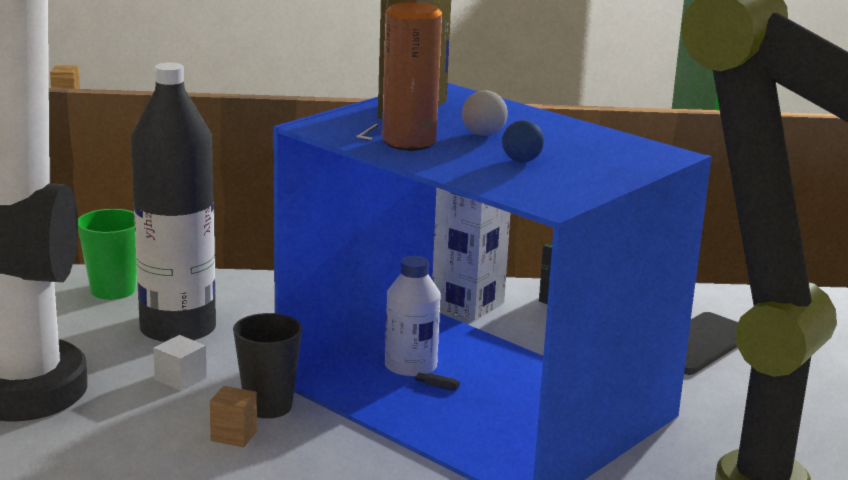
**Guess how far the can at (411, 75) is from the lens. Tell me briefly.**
1.29 m.

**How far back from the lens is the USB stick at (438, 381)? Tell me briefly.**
Around 1.48 m.

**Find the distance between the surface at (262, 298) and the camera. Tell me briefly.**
1.68 m or so.

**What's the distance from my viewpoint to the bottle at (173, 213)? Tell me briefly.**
Depth: 1.51 m.

